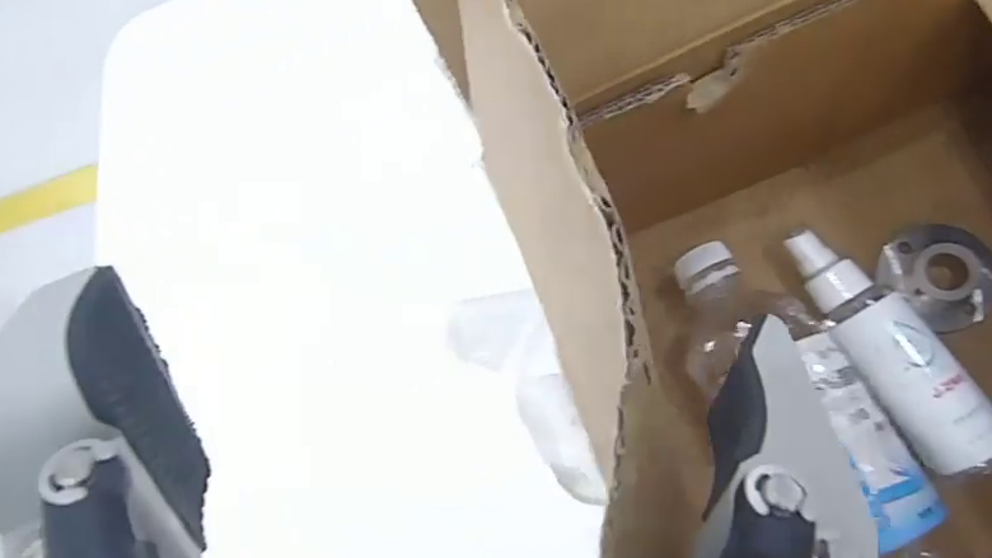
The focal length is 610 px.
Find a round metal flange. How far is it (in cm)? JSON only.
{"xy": [937, 275], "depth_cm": 29.9}
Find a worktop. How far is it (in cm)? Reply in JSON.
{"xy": [261, 121], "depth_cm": 48.8}
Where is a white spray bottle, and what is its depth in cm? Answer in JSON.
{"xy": [921, 376], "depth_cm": 26.5}
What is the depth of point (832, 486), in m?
0.085
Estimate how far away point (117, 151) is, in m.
0.539
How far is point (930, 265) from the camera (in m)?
0.298
